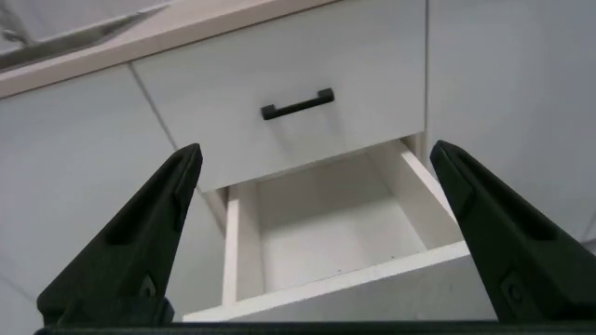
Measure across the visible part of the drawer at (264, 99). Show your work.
Real span ≈ 37.2 cm
Edge pixels: (166, 127), (423, 54)
Span in pixels = sqrt((423 - 166)^2 + (127 - 54)^2) = 267 px
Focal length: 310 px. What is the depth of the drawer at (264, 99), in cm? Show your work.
Distance from the camera = focal length * real span / span in pixels = 310 * 37.2 / 267 = 43.2 cm
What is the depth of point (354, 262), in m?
0.541
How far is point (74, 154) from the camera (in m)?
0.431
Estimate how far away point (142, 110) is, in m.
0.409
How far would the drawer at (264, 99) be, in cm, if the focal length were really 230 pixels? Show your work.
Distance from the camera = focal length * real span / span in pixels = 230 * 37.2 / 267 = 32.0 cm
